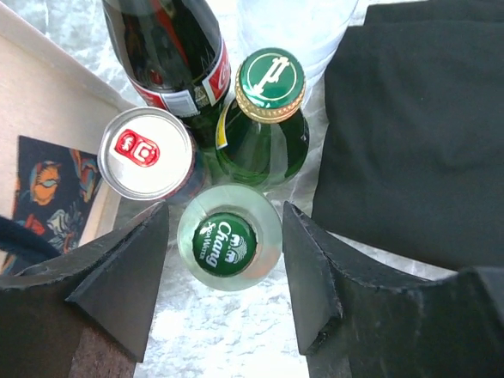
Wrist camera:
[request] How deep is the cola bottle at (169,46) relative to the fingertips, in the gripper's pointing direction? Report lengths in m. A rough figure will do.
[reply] Approx. 0.05 m
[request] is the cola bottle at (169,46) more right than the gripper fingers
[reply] No
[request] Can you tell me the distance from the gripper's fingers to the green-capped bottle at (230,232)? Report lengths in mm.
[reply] Approx. 12 mm
